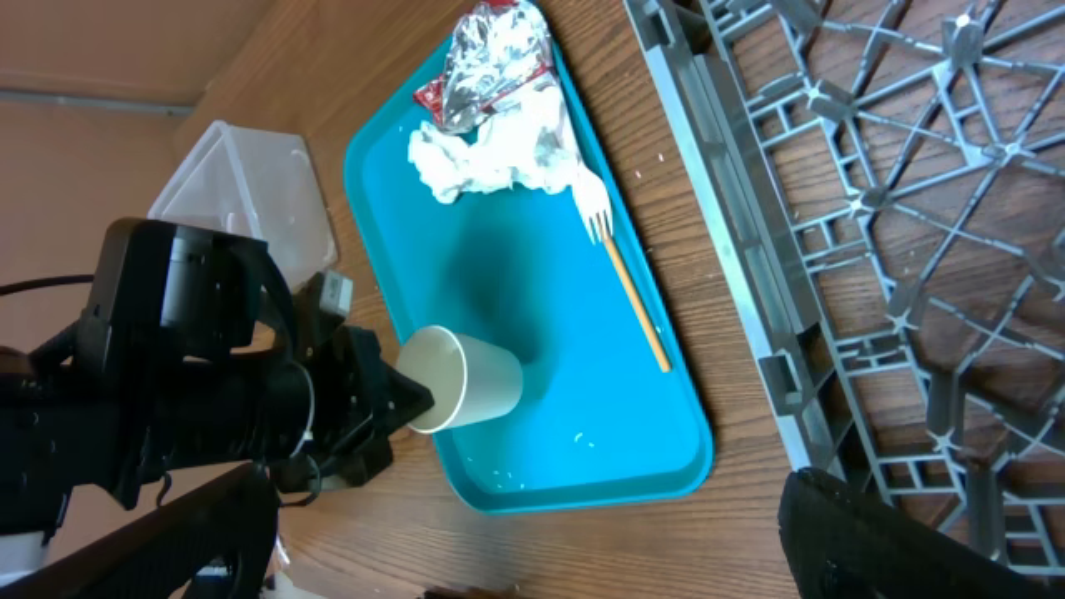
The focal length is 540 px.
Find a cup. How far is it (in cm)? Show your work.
Location: (456, 365)
Endpoints: (451, 332), (470, 423)
Apparent span = sqrt((470 - 451)^2 + (423 - 332)^2) = 93 px
Real span ≈ 7.0 cm
Distance from the camera = focal length * real span / apparent span = 540 * 7.0 / 93 = 40.6 cm
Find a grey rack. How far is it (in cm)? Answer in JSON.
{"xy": [811, 408], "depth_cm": 27.1}
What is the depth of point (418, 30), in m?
0.501
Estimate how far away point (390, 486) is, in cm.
66.8
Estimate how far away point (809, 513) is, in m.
0.087
